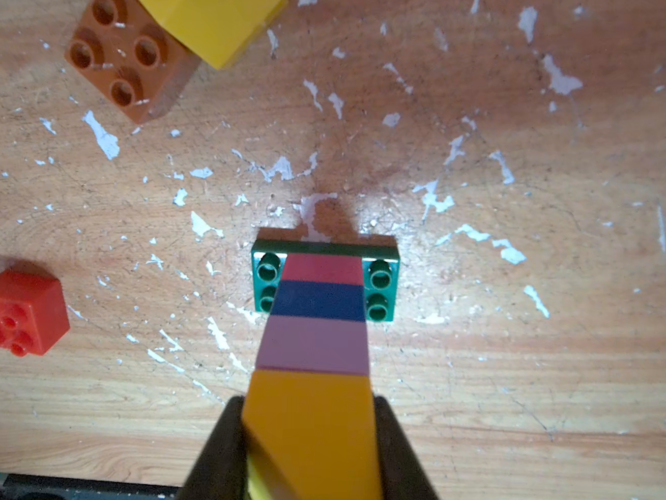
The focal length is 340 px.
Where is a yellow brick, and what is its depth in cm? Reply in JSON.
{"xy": [307, 416], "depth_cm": 8.0}
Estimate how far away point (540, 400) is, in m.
0.17
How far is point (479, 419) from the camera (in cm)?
18.2
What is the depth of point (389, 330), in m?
0.17
